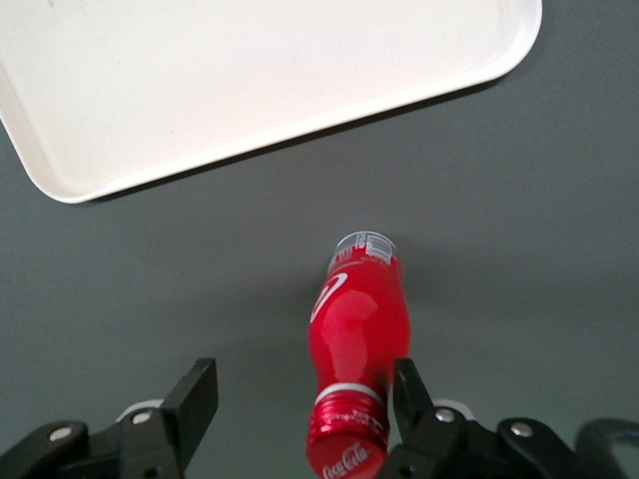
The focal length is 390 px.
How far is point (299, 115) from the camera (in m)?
0.271
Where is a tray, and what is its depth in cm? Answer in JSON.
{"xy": [125, 94], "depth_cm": 28.1}
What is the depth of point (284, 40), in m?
0.259
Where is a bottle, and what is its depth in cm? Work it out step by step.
Position in the image: (360, 328)
Opposite edges: (310, 354), (403, 356)
Apparent size = sqrt((403 - 310)^2 + (356 - 354)^2) = 93 px
Actual size ≈ 4.2 cm
Distance = focal length * actual size / apparent size = 390 * 4.2 / 93 = 17.6 cm
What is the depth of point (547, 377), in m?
0.308
